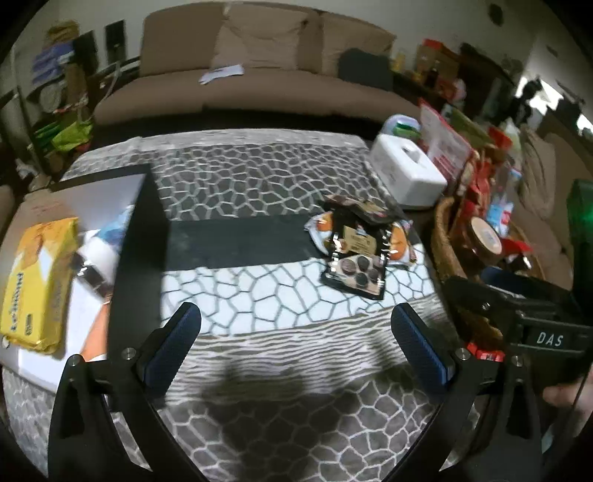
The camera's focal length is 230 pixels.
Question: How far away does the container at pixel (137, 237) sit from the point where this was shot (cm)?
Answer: 20.2

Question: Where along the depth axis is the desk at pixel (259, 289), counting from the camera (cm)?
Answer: 29.7

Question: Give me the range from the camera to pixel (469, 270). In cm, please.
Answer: 32.2

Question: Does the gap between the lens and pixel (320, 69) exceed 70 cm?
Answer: yes

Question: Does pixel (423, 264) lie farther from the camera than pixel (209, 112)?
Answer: no

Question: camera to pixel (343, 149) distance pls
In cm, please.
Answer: 56.2

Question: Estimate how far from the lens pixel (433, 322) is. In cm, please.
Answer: 29.8

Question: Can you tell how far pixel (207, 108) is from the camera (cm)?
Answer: 85.9

